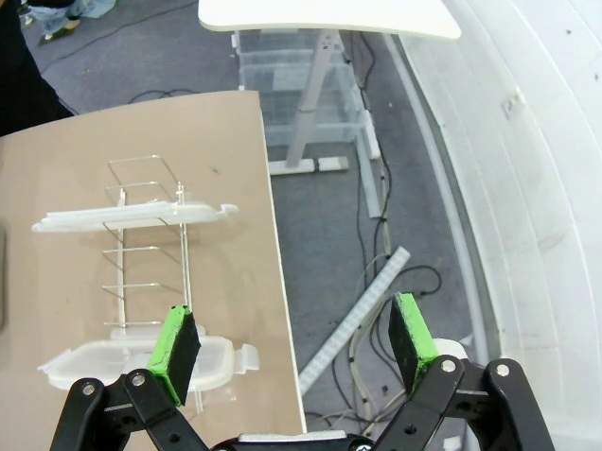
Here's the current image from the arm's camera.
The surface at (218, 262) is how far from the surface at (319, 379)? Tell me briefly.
approx 1.00 meters
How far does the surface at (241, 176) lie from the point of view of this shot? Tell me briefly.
Close to 0.51 meters.
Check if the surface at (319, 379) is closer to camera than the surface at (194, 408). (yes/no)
no
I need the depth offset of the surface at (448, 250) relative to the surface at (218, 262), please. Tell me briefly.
Approximately 1.07 meters.
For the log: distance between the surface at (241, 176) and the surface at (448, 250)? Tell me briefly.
Straight line: 1.30 meters.
